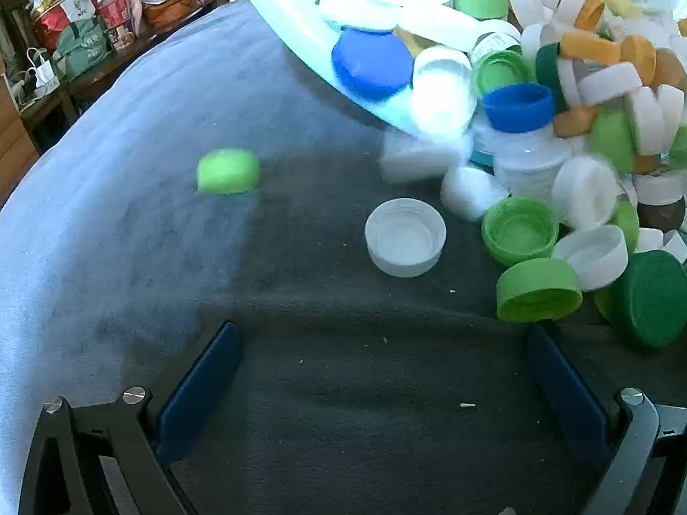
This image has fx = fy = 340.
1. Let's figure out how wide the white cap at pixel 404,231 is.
0.027 m
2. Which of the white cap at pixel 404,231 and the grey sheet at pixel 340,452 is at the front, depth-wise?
The grey sheet
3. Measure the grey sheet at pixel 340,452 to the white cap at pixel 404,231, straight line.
0.075 m
